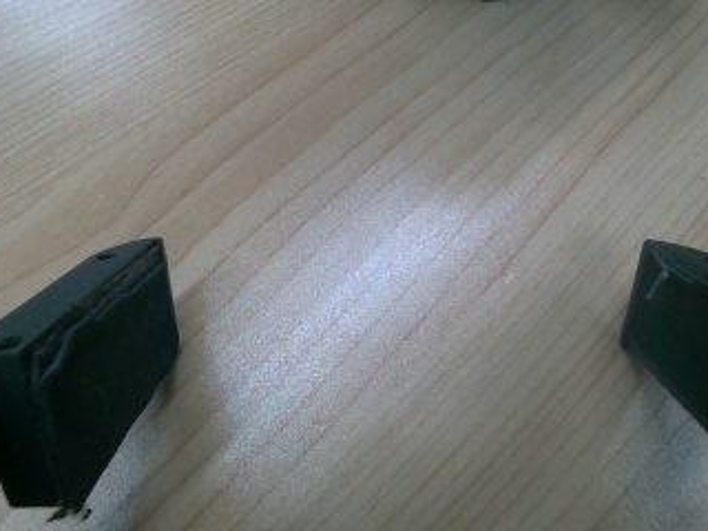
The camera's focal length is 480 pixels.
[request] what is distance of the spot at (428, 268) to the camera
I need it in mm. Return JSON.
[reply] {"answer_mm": 106}
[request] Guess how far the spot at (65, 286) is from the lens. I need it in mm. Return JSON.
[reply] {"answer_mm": 69}
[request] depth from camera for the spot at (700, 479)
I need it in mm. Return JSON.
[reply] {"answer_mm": 89}
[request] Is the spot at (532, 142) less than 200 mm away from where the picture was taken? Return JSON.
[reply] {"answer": true}
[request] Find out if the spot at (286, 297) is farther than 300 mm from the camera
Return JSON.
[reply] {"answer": false}
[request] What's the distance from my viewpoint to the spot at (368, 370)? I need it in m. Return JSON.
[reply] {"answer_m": 0.097}
